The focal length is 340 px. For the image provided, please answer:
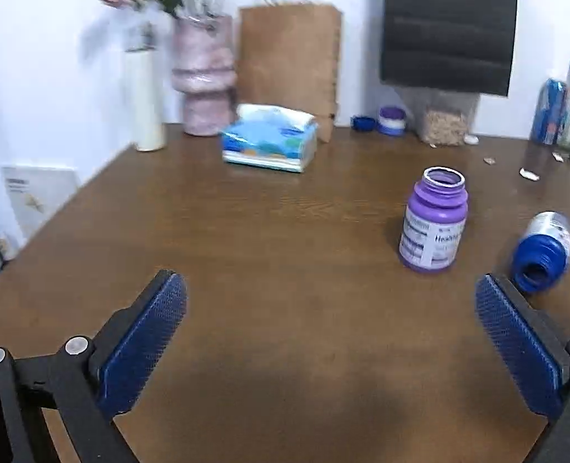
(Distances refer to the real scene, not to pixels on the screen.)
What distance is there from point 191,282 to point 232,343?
8.7cm

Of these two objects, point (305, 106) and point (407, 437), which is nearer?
point (407, 437)

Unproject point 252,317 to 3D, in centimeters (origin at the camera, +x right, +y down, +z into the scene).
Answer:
(-3.0, 7.8, 30.0)

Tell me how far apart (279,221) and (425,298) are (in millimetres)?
196

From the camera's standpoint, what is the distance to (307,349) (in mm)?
270

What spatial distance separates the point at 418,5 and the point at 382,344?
1.733ft

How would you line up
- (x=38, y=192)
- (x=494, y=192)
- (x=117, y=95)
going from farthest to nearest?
(x=38, y=192) → (x=117, y=95) → (x=494, y=192)

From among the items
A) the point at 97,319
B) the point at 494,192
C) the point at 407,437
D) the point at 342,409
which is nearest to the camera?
the point at 407,437

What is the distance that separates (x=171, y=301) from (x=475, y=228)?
0.400 m

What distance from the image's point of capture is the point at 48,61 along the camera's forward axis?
694mm

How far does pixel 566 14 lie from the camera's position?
1.533 feet

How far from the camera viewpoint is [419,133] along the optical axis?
2.111ft

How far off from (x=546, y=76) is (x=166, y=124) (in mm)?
916

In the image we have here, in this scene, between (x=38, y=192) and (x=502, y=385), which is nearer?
(x=502, y=385)

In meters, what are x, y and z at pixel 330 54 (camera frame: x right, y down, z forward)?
(0.077, -0.321, 0.560)

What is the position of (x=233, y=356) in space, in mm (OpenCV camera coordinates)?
(-43, 103, 267)

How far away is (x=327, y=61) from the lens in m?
0.566

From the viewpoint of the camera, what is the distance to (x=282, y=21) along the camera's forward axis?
552 millimetres

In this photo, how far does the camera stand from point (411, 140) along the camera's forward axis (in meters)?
0.638

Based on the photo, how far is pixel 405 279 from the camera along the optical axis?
1.085ft

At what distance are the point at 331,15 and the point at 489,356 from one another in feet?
1.920

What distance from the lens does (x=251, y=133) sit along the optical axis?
0.518m
